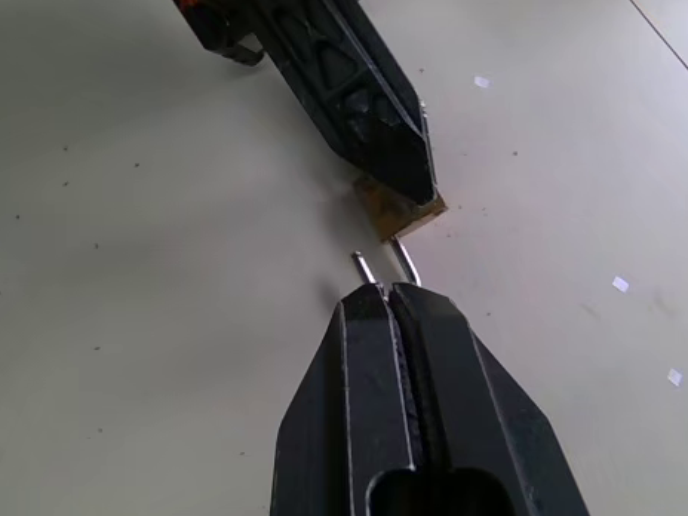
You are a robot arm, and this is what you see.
range to the shackle at (x=387, y=267)	196 mm.
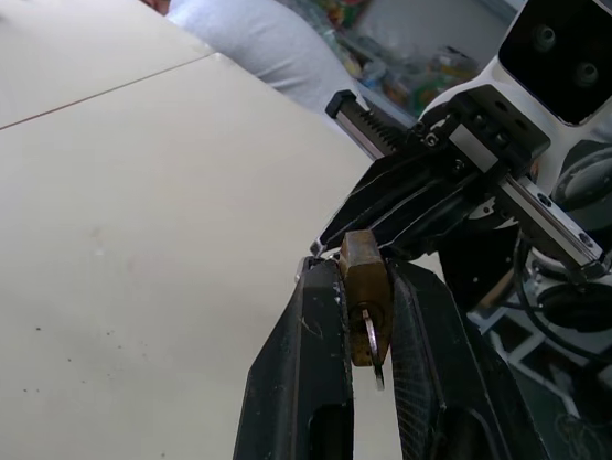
range to the point at (x=377, y=143)	175 mm.
